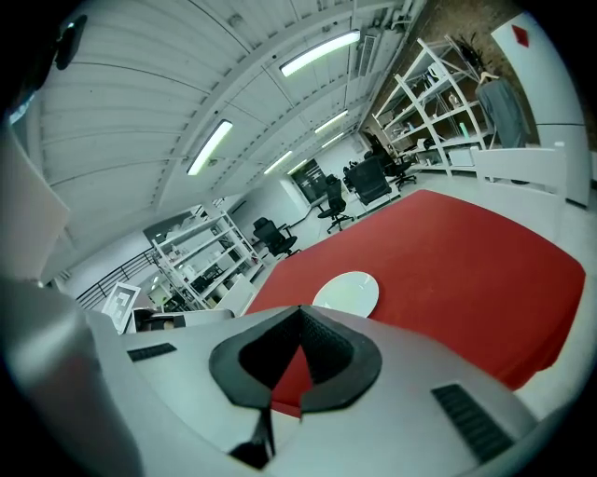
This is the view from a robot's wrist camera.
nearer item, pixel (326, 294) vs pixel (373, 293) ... pixel (373, 293)
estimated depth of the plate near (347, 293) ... 11 inches
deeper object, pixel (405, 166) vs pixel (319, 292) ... pixel (405, 166)
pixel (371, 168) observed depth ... 62 inches
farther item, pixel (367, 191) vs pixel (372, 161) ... pixel (367, 191)
